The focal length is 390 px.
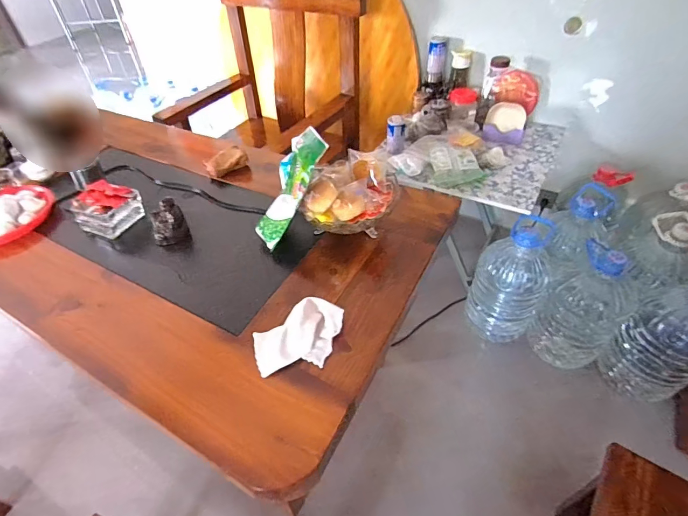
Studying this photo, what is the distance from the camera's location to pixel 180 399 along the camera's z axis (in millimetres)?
626

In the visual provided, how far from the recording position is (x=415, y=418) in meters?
1.468

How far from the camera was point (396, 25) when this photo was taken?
1527mm

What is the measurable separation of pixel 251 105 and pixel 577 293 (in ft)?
5.405

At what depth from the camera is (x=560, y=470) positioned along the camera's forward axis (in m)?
1.383

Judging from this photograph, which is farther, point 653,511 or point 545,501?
point 545,501

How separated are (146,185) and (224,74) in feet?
5.066

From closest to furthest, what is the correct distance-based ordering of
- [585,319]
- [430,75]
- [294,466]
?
[294,466], [585,319], [430,75]

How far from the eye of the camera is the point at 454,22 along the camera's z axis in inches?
62.59

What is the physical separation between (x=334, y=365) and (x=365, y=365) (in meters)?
0.053

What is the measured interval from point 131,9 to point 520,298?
2522 millimetres

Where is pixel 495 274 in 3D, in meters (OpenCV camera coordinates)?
(0.492, 0.056, 1.313)

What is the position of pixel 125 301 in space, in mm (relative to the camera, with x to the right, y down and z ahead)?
(-468, 93, 791)

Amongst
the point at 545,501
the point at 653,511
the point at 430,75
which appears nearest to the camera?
the point at 653,511

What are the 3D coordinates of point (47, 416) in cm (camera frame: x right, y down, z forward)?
(-116.6, 62.2, 143.0)

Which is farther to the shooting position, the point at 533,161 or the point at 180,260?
the point at 533,161

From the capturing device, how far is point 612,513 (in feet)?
2.667

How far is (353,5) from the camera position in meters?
1.402

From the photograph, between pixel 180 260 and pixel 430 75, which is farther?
pixel 430 75

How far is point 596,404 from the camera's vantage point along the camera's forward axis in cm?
135.5

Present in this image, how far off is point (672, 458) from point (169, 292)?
1561mm

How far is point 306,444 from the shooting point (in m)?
0.575

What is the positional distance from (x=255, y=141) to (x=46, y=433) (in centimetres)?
167.5
